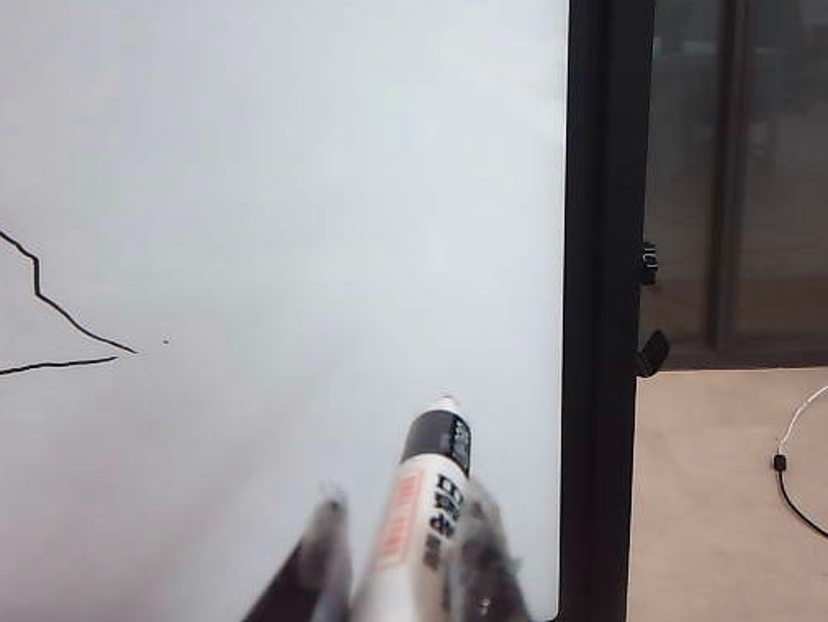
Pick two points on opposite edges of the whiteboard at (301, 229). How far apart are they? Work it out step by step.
True size ≈ 27.2 cm
Opposite edges: (5, 229), (562, 229)
Size in the image = 562 - 5 = 557 px
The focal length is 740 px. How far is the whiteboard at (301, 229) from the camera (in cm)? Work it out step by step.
Distance = focal length · true size / size in the image = 740 · 27.2 / 557 = 36.1 cm
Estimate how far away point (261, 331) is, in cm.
38.5
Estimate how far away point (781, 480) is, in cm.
174.8
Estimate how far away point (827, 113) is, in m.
2.050
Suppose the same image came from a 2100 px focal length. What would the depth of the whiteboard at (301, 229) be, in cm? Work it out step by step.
Distance = focal length · true size / size in the image = 2100 · 27.2 / 557 = 102.5 cm
